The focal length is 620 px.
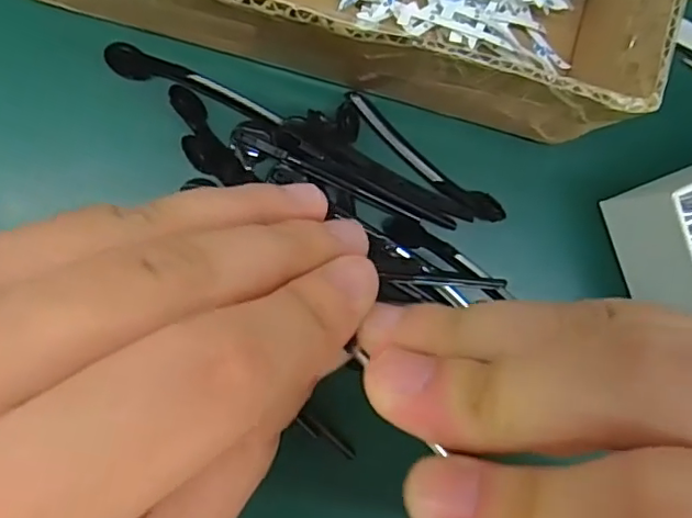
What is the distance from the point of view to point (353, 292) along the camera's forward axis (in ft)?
0.391

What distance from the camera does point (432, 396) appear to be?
0.104 metres

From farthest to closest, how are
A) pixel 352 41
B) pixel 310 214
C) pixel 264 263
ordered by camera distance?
1. pixel 352 41
2. pixel 310 214
3. pixel 264 263

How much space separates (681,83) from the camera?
25.7 cm

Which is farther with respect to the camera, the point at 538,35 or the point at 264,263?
the point at 538,35

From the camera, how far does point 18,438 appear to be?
0.275 ft

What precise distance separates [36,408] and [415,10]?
0.624 ft

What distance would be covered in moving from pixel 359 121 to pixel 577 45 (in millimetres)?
91

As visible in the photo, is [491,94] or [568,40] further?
[568,40]

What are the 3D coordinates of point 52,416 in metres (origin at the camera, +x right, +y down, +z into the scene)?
(-0.041, 0.022, 0.086)

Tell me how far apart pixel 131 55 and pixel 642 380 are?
192mm

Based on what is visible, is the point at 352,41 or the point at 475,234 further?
the point at 475,234

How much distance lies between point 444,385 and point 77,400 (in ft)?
0.187

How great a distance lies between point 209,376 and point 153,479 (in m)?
0.018

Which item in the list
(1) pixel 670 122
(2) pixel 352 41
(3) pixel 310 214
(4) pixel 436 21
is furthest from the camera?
(1) pixel 670 122

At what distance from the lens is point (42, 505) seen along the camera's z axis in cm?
8.2

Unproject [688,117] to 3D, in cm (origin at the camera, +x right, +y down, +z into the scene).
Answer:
(14.1, -5.8, 25.5)

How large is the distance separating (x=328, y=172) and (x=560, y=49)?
10.5cm

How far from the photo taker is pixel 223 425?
9.4 centimetres

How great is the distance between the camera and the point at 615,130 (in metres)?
0.254

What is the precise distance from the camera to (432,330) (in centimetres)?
11.9

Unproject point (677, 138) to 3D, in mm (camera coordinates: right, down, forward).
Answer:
(136, -49, 254)

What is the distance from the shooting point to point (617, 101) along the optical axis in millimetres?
184
